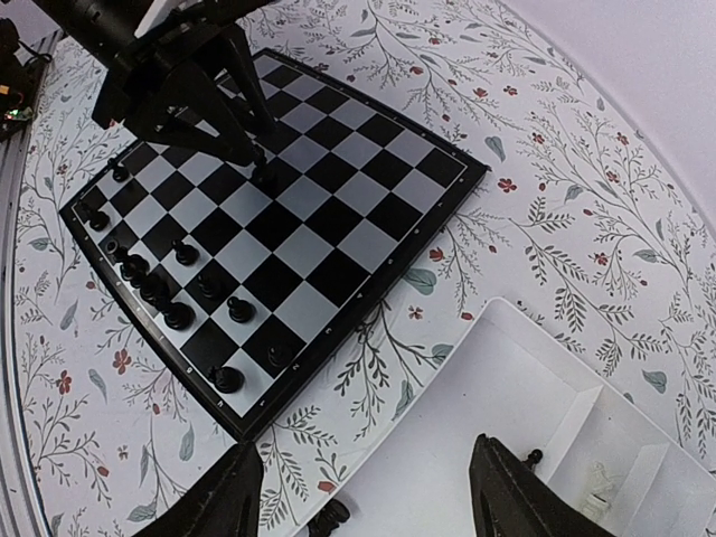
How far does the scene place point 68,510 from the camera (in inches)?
7.53

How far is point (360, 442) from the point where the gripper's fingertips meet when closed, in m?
0.149

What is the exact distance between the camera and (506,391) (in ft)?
0.790

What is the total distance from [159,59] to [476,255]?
0.826 feet

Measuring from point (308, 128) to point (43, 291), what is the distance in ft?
0.946

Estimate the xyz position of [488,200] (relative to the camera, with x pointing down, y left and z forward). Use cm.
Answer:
(-5.5, -10.9, 30.8)

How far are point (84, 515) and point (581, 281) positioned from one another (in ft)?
1.430

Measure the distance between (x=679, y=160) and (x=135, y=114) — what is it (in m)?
0.555

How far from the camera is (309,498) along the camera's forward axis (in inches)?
8.37

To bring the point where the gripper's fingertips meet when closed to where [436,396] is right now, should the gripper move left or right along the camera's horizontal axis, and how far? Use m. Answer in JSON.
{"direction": "right", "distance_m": 0.050}

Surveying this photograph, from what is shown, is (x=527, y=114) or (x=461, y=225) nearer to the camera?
(x=461, y=225)

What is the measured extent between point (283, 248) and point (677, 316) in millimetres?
351

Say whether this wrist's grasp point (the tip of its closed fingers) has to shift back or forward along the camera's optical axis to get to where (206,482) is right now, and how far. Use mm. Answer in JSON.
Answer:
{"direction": "back", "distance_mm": 23}

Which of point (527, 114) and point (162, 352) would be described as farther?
point (527, 114)

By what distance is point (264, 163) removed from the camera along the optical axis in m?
0.296

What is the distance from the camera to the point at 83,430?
220mm

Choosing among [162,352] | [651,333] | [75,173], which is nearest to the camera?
[162,352]

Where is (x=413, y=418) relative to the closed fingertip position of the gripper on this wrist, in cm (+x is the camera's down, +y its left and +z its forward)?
(4.8, -3.4, 14.2)

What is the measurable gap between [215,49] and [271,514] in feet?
0.977

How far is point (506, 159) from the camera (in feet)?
1.076

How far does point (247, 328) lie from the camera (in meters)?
0.243

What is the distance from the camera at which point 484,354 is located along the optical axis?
0.253 meters

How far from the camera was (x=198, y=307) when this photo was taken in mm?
248

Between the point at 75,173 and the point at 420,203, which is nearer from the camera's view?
the point at 420,203

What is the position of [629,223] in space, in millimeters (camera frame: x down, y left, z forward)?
(-41, -260, 304)

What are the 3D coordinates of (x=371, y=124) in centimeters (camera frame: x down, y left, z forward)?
(-12.4, -1.1, 31.9)

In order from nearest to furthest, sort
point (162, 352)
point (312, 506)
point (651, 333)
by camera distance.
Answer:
point (312, 506) → point (162, 352) → point (651, 333)
